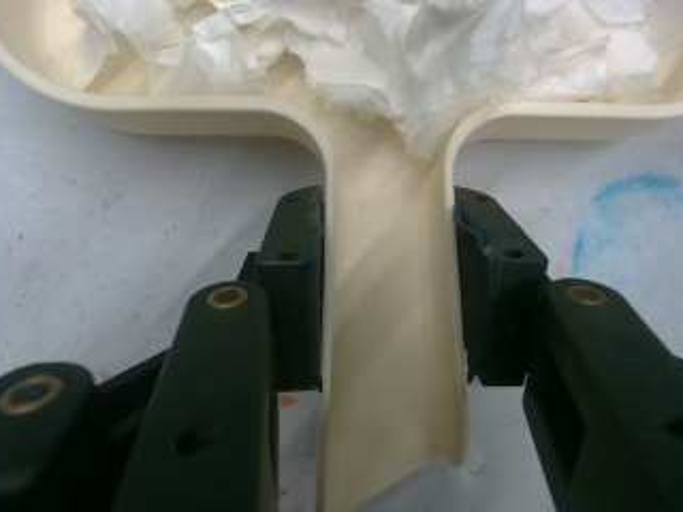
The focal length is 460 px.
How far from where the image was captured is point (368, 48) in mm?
94

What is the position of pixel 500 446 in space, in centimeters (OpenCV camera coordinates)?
(3.8, 4.6, 11.0)

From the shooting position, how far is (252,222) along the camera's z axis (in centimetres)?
11.5

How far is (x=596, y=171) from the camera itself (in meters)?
0.12

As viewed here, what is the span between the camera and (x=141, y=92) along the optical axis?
10.7cm

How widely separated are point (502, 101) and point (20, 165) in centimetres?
11.4

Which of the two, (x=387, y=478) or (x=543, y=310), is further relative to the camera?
(x=387, y=478)

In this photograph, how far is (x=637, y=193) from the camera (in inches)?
4.62

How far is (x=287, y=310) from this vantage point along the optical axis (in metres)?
0.07

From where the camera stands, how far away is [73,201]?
115 mm

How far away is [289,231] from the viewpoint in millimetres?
80

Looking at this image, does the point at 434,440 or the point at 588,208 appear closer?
the point at 434,440

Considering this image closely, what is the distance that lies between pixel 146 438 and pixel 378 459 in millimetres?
57

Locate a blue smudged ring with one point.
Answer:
(660,250)

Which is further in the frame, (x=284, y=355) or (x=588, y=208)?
(x=588, y=208)

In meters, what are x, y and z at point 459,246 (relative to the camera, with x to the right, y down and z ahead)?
(0.022, -0.002, 0.084)

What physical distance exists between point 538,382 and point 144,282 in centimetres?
9.0
